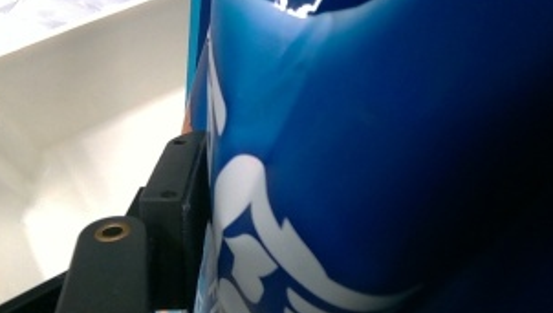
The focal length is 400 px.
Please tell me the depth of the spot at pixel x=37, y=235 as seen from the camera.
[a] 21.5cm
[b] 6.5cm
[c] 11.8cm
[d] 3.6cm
[a] 21.5cm
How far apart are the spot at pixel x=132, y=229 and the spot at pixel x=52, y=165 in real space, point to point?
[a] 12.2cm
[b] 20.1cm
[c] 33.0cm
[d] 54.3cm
[b] 20.1cm
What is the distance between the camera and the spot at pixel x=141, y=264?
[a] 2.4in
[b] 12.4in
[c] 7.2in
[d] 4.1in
[a] 2.4in
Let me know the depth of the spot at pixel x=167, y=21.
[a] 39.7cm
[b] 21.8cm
[b] 21.8cm
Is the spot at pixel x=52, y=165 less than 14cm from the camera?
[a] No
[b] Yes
[a] No
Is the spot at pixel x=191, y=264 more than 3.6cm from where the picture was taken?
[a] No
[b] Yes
[b] Yes
